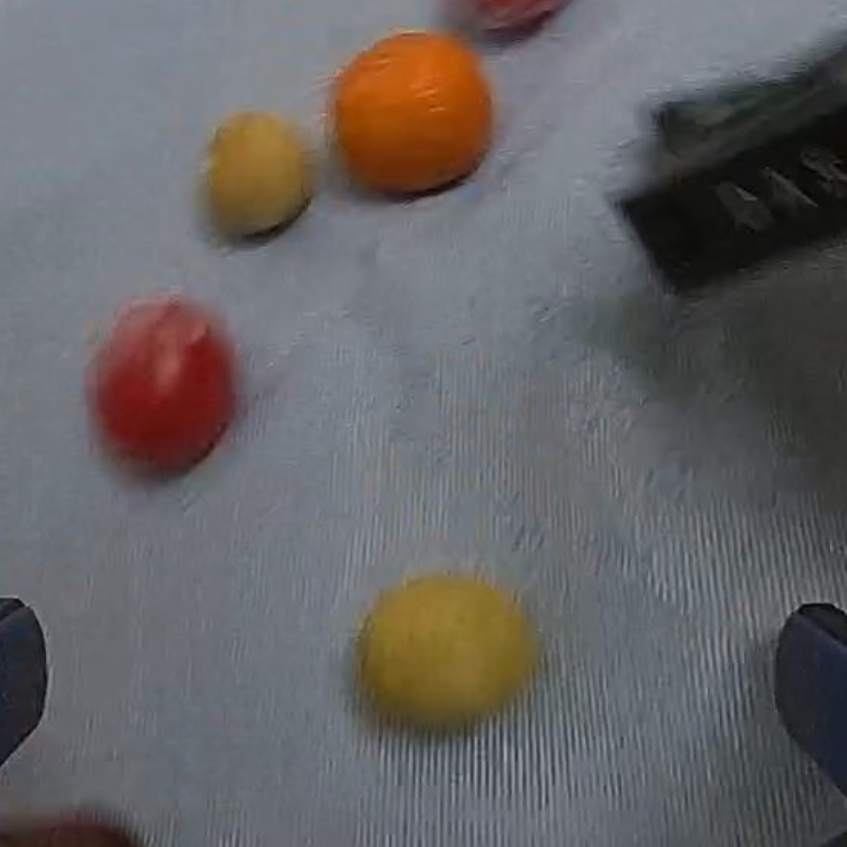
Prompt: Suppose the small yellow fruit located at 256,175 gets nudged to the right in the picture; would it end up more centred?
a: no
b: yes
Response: b: yes

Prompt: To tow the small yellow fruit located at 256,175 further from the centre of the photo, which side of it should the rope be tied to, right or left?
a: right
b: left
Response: b: left

